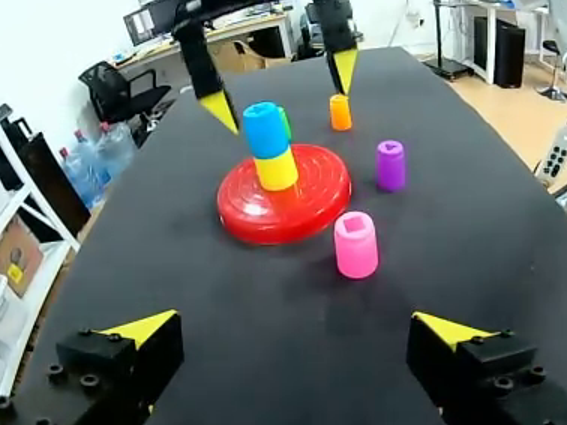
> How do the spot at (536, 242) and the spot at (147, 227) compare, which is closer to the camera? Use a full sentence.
When the spot at (536, 242) and the spot at (147, 227) are compared by distance to the camera, the closer is the spot at (536, 242).
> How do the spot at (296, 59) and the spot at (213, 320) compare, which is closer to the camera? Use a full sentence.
When the spot at (296, 59) and the spot at (213, 320) are compared by distance to the camera, the closer is the spot at (213, 320).
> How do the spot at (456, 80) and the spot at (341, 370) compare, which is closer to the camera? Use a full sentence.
When the spot at (456, 80) and the spot at (341, 370) are compared by distance to the camera, the closer is the spot at (341, 370).
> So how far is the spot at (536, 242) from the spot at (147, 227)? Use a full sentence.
The spot at (147, 227) lies at a distance from the spot at (536, 242) of about 19.5 inches.
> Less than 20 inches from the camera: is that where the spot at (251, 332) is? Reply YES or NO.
YES
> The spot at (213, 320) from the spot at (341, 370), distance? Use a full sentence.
Measured in 3D, the distance from the spot at (213, 320) to the spot at (341, 370) is 5.2 inches.
